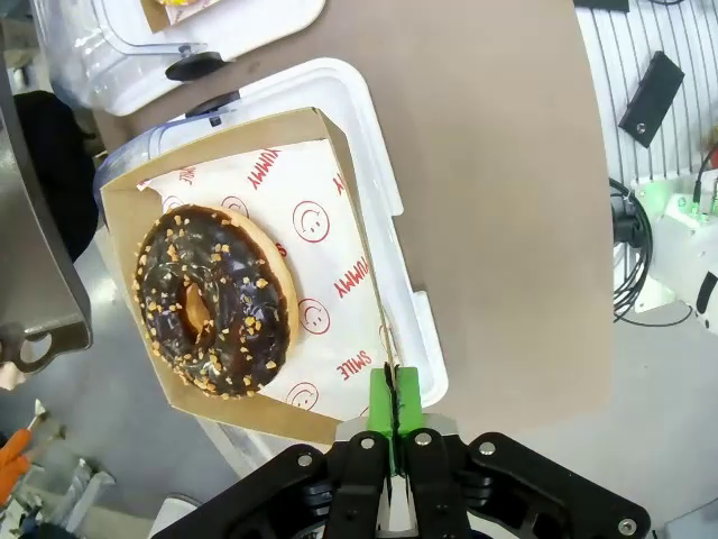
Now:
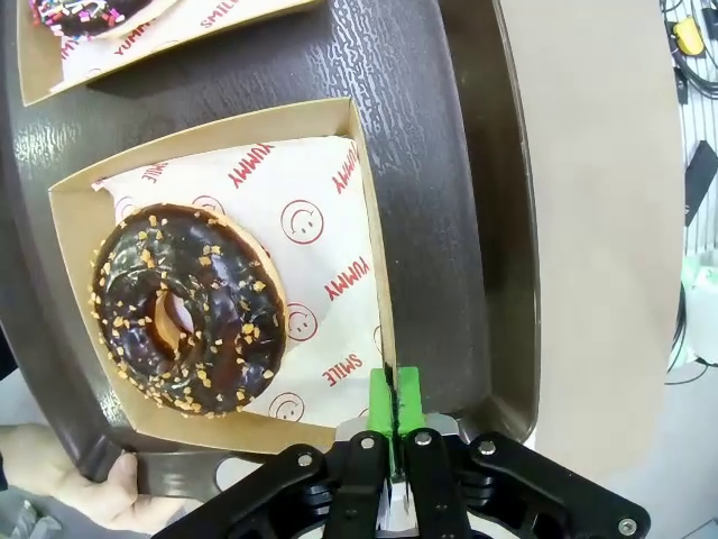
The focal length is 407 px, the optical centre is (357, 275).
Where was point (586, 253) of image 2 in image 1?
[469, 174]
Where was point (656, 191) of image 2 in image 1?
[554, 102]
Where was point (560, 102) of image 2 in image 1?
[412, 26]
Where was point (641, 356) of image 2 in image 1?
[570, 288]
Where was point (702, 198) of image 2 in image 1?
[664, 115]
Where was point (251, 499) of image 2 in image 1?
on the gripper
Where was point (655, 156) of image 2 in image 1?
[546, 64]
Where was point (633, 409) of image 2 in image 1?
[575, 347]
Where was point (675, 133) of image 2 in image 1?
[573, 36]
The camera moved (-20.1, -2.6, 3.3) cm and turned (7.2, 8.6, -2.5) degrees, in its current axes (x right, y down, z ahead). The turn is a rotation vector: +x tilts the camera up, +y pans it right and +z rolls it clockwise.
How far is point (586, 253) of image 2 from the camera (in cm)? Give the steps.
Match in image 1: (469, 174)
Lens distortion: too large to triangulate
Depth ≈ 41.3 cm
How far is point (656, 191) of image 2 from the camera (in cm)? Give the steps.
Match in image 1: (554, 102)
Lens distortion: too large to triangulate
Depth ≈ 38.7 cm
